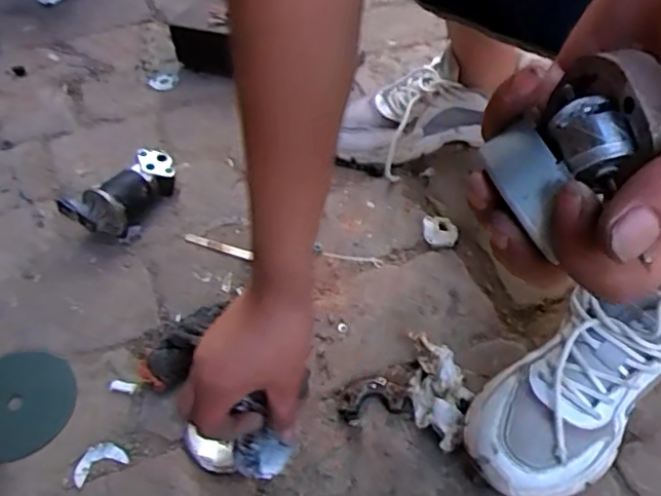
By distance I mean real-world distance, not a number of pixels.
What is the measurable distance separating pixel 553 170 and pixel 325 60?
195 mm

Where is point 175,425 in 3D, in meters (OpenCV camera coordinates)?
(-0.133, 0.151, 0.519)

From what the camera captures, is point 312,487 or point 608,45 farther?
point 312,487

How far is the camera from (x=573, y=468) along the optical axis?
0.451 metres

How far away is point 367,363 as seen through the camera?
563 millimetres

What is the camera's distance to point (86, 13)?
3.204 feet

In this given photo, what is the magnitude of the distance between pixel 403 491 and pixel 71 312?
1.181ft

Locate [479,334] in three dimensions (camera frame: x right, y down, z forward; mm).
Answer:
(141, 82, 582)

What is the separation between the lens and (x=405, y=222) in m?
0.681

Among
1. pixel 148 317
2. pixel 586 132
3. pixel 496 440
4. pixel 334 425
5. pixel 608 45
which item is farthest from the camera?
pixel 148 317

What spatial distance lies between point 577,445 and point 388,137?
1.227 feet

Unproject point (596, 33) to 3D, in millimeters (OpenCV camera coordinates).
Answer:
(95, -76, 222)

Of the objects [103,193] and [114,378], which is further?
[103,193]

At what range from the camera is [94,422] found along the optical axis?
1.712 ft

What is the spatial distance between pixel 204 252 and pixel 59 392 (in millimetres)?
198

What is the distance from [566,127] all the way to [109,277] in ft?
1.762

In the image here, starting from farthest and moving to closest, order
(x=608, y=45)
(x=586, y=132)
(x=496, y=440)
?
1. (x=496, y=440)
2. (x=608, y=45)
3. (x=586, y=132)

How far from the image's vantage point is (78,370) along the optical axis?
548mm

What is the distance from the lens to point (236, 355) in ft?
1.328

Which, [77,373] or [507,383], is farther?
[77,373]

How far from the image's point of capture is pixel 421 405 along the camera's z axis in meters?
0.513

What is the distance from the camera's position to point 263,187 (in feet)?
1.256

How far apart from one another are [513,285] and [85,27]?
0.751m
